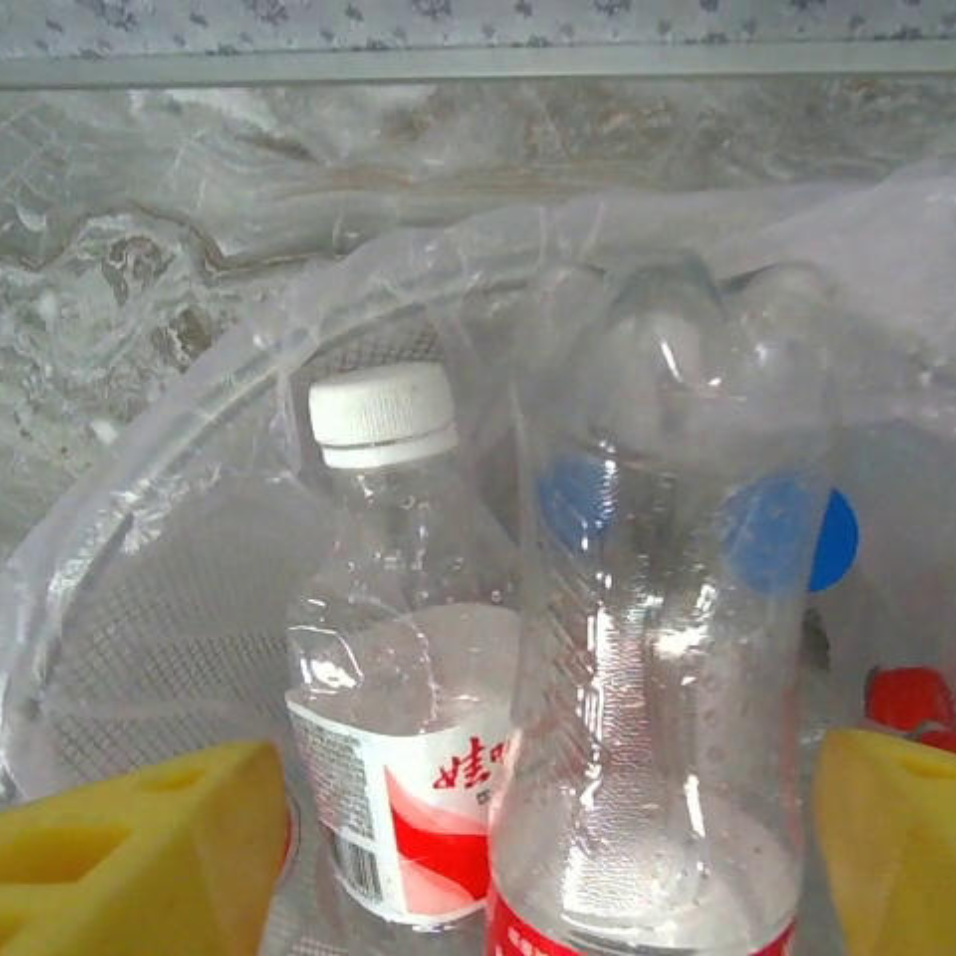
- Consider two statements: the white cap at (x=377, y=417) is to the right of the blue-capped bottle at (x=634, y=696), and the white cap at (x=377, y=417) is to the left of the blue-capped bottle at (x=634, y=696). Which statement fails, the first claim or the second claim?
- The first claim
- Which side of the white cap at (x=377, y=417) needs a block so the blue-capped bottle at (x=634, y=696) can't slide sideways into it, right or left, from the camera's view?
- Right
